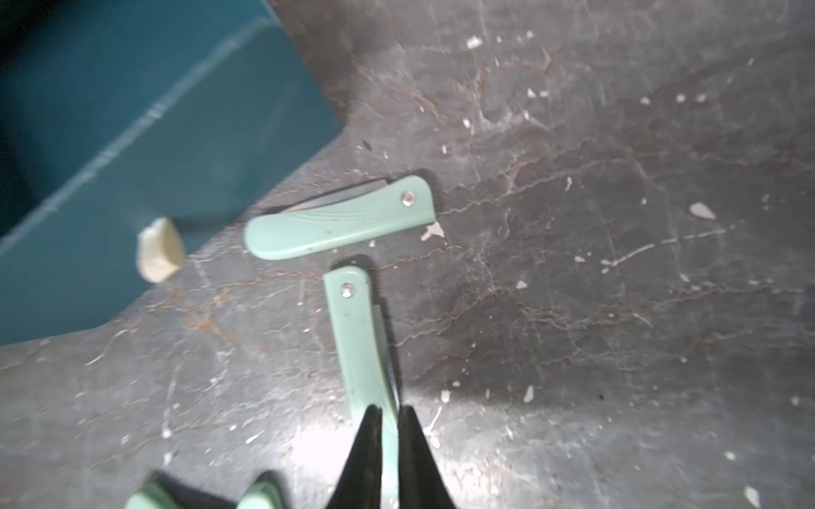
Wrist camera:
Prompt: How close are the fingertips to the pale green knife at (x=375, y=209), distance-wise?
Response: 8.3 centimetres away.

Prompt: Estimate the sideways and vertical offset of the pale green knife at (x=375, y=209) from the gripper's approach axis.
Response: The gripper should go 1.0 centimetres to the left and 4.5 centimetres up.

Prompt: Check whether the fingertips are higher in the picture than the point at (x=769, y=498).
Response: Yes.

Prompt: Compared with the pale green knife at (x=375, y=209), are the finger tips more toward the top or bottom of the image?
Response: The finger tips are nearer the bottom of the image than the pale green knife at (x=375, y=209).

